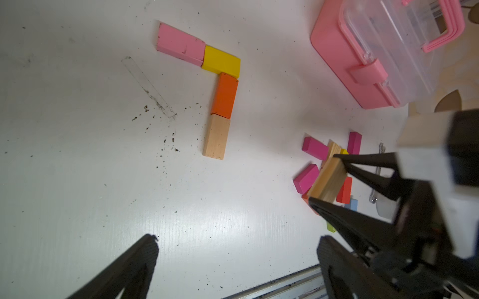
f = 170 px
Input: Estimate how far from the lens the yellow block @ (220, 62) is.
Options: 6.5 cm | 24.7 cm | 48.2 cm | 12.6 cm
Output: 24.7 cm
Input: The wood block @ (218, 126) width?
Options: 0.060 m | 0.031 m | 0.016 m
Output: 0.031 m
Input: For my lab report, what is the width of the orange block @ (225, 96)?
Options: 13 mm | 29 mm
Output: 29 mm
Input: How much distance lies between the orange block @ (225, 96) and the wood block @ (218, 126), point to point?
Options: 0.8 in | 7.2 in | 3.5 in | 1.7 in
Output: 1.7 in
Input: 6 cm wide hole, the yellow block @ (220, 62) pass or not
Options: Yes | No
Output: Yes
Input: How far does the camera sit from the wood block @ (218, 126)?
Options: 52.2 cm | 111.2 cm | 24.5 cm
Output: 24.5 cm
